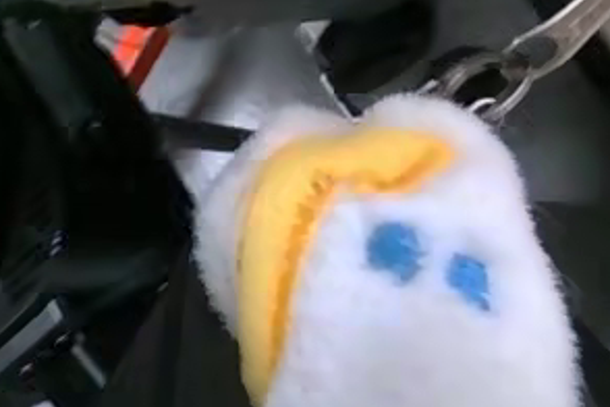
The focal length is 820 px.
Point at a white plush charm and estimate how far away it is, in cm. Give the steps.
Position in the image: (376, 268)
Edges: (247, 388), (576, 367)
Apparent size = √((576 − 247)² + (388 − 367)²) = 330 px
Real size ≈ 2.7 cm
Distance from the camera = focal length × real size ÷ apparent size = 820 × 2.7 ÷ 330 = 6.7 cm
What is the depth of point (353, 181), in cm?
6.8
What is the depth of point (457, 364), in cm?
6.0
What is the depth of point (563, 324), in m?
0.068
